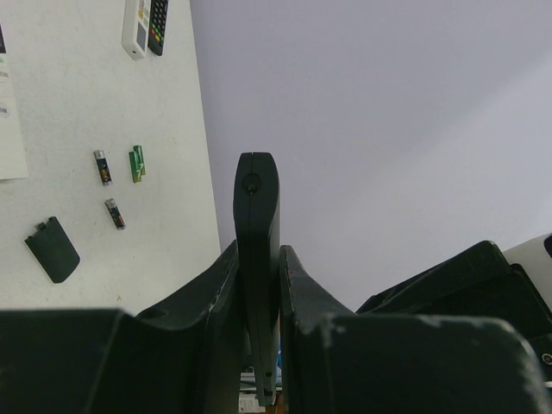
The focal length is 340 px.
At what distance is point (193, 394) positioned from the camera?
6.2 centimetres

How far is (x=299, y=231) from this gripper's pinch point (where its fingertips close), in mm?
690

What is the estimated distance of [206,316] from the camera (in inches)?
2.81

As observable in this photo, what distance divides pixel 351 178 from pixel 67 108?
1.969 feet

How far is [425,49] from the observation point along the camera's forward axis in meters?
0.74

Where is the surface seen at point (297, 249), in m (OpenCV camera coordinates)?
(0.059, 0.096, 0.843)

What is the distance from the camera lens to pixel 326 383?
3.0 cm

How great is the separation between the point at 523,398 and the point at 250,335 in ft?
0.36

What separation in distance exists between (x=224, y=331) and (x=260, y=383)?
10.0 centimetres

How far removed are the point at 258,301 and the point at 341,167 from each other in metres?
0.72

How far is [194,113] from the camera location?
0.74 meters

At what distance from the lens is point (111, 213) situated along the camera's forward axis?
419 mm

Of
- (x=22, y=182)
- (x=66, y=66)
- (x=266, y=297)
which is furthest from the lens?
(x=66, y=66)

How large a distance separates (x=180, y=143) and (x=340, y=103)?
0.38 m

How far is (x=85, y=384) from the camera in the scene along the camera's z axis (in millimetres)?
30

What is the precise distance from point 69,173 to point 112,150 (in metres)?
0.09

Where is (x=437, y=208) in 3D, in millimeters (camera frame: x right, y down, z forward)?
(385, -6, 795)

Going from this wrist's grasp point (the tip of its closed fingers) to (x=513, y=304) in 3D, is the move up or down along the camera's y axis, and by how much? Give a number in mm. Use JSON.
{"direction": "down", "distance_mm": 39}

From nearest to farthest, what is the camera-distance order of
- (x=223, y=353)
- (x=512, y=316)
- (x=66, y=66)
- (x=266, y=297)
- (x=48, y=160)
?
(x=223, y=353)
(x=266, y=297)
(x=512, y=316)
(x=48, y=160)
(x=66, y=66)

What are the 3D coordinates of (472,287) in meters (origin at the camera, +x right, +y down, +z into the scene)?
(0.124, 0.048, 0.211)

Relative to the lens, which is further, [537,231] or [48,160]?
[537,231]

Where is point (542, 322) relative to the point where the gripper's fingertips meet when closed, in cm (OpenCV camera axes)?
(15.9, 4.7, 4.3)

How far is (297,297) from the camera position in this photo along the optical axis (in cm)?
8.7

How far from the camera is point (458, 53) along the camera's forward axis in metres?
0.73

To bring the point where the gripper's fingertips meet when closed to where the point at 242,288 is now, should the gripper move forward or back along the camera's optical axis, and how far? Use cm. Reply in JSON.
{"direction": "back", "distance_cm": 3.3}

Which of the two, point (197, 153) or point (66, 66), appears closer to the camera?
point (66, 66)

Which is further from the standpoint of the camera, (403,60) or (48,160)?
(403,60)
